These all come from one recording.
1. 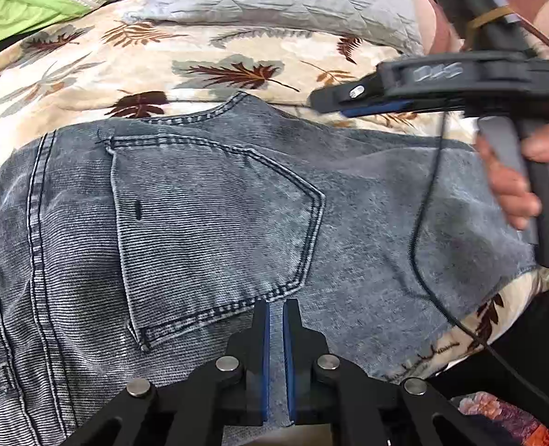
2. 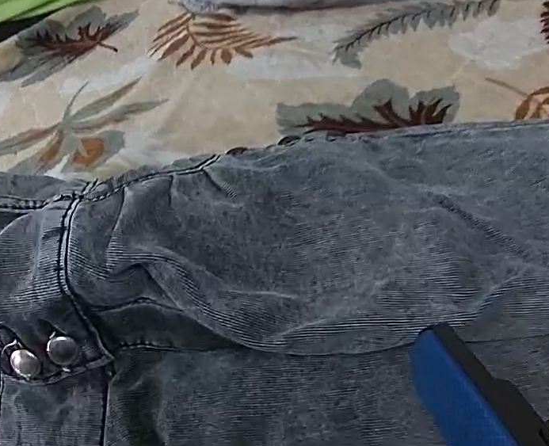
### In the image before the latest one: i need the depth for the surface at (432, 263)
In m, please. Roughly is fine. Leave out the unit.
0.20

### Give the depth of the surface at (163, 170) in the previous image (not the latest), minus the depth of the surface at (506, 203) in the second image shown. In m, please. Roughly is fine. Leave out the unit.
-0.12

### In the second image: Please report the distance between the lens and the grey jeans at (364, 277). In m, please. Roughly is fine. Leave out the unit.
0.23

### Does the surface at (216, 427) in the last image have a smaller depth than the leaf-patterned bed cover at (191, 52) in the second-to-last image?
Yep

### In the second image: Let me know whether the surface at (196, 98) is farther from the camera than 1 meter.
Nope

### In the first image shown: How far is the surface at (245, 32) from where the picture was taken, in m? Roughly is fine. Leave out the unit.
0.41

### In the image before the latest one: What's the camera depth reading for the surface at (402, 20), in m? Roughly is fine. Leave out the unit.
0.49

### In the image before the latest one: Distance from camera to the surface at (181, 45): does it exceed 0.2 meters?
Yep

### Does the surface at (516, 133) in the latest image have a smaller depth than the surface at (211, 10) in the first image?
Yep

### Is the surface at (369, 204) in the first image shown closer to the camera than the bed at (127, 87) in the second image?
Yep

